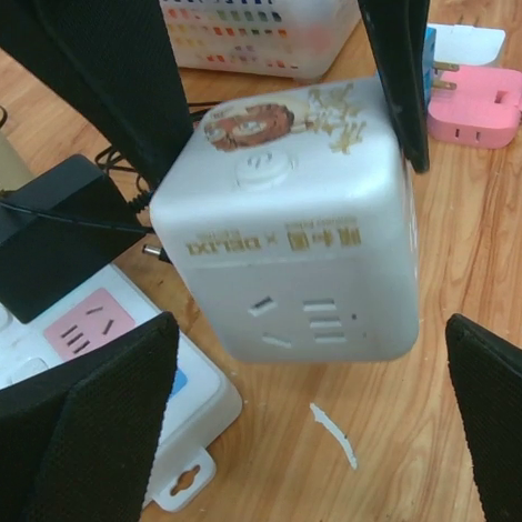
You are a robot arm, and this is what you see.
[INFO] the white power strip at (11, 350) lateral offset from jaws (cm; use signs: + is right): -13.9
[INFO] approach-axis distance from the gripper tips to the white power strip at (11, 350) (cm): 2.5
